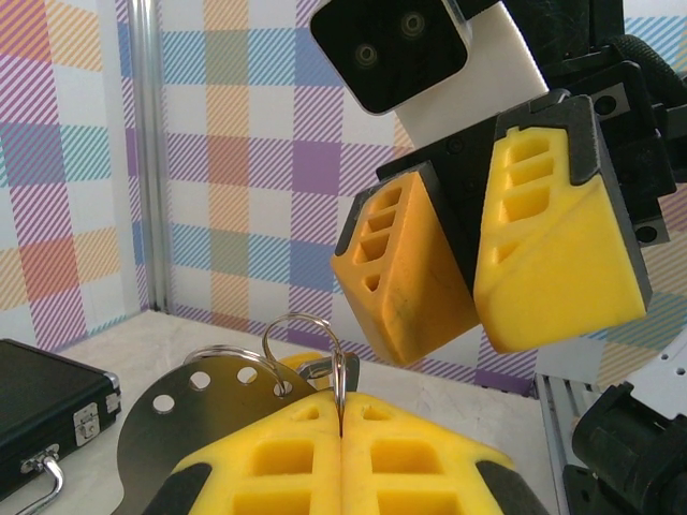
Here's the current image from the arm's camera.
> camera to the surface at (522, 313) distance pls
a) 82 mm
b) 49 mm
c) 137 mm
a)
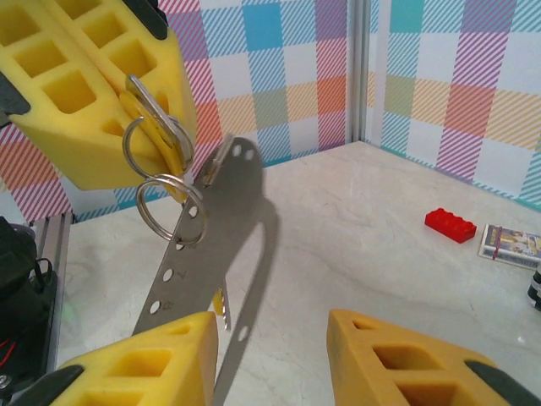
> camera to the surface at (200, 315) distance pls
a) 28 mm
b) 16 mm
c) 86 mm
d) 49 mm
c)
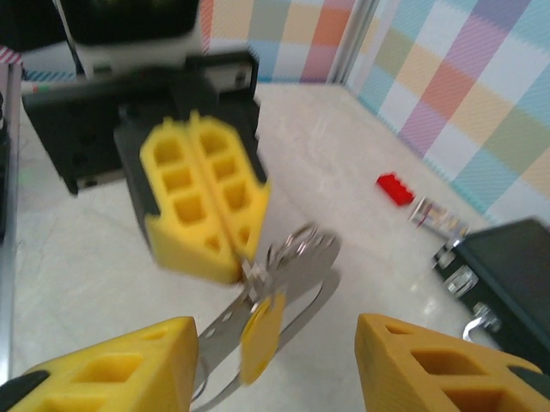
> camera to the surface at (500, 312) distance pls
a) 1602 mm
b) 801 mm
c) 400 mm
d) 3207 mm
c)
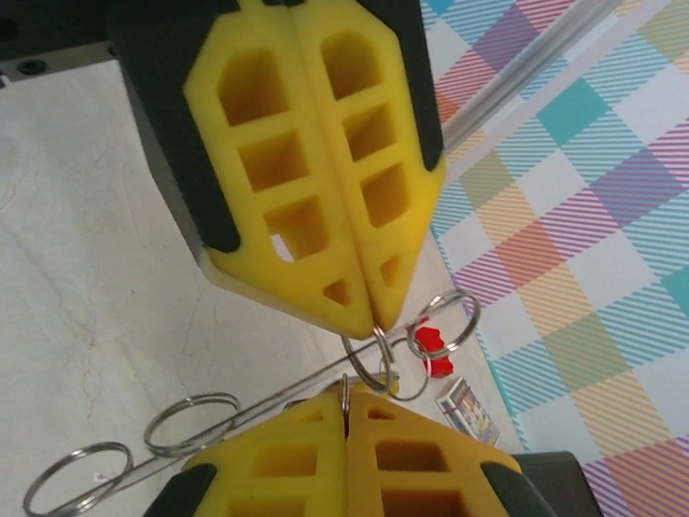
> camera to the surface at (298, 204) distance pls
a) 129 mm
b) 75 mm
b)
